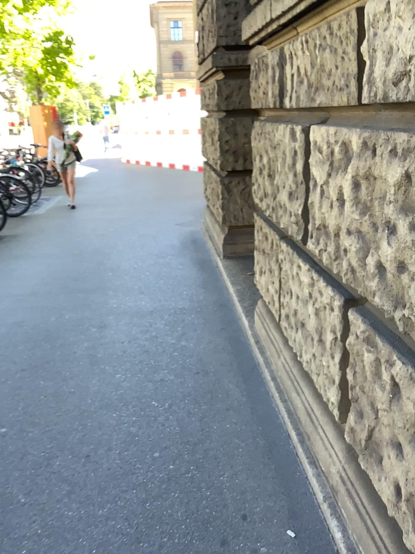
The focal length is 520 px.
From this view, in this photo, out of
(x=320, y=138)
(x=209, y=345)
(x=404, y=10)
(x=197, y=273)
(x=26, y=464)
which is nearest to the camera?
(x=404, y=10)

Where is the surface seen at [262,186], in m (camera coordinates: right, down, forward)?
(0.28, -0.46, 2.64)

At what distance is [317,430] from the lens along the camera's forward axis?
6.50 ft

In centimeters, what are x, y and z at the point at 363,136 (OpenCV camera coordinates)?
(40, -36, 131)

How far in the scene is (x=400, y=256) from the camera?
1.17 m

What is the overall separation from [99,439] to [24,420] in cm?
46

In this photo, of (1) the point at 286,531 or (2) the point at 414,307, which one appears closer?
(2) the point at 414,307

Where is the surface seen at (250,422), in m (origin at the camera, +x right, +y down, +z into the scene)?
(0.20, 0.67, 2.38)

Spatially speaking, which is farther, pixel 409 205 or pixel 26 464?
pixel 26 464

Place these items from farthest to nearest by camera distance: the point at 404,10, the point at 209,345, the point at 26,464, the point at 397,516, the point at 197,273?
1. the point at 197,273
2. the point at 209,345
3. the point at 26,464
4. the point at 397,516
5. the point at 404,10

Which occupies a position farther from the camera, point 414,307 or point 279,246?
point 279,246

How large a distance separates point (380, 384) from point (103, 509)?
119cm

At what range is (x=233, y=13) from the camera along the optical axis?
161 inches

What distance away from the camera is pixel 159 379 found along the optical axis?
2.86m

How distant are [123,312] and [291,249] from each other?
204 cm

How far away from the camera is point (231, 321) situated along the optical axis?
11.7 feet

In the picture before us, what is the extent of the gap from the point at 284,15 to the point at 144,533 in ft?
6.29

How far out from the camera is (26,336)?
3.61 metres

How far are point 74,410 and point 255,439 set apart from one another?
3.10 ft

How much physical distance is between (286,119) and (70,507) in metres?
1.75

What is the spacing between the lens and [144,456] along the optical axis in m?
2.22

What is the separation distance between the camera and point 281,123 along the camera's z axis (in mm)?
2210

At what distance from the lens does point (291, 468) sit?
2.05 m
